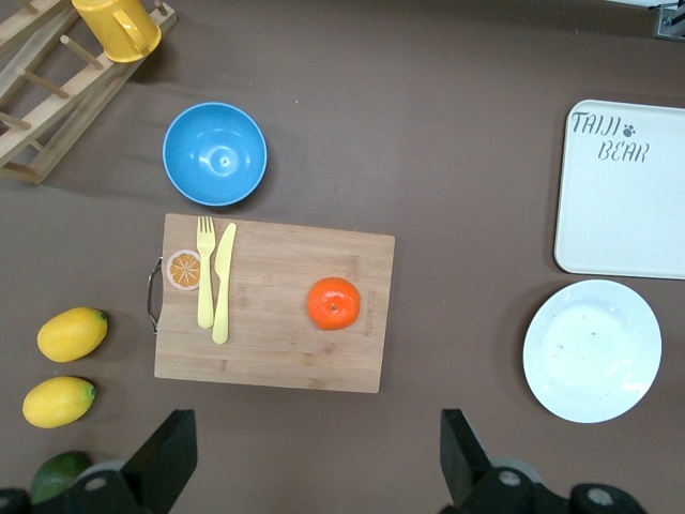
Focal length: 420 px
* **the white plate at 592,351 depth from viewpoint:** 0.66 m
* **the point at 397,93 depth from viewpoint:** 0.61 m
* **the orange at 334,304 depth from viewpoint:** 0.55 m
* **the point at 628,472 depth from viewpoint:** 0.68 m
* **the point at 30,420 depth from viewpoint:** 0.54 m
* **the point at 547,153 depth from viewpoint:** 0.64 m
